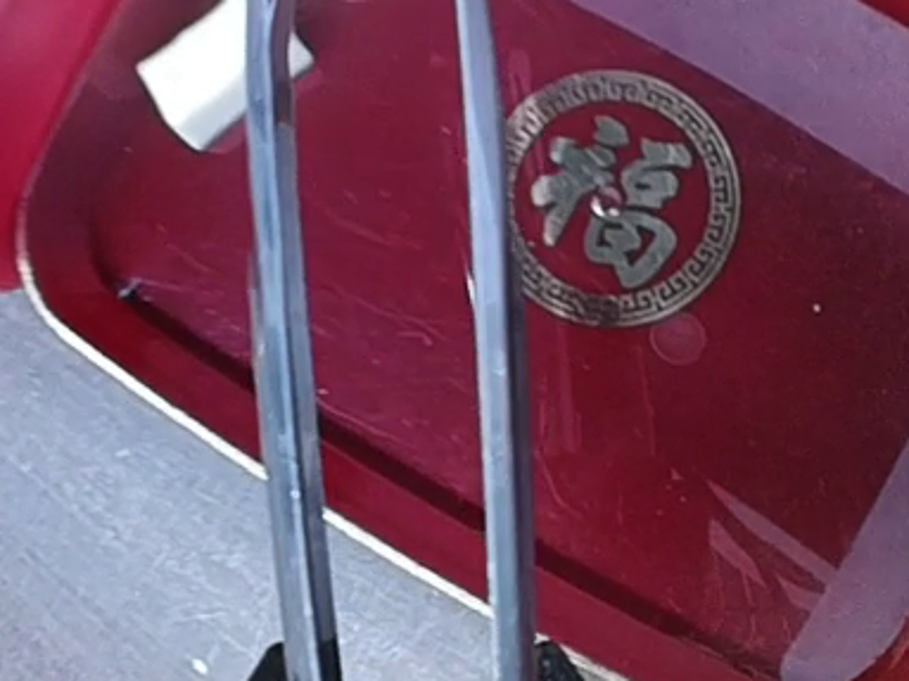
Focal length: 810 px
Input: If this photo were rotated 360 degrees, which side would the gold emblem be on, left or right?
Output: right
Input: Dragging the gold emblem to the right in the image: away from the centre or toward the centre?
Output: away from the centre
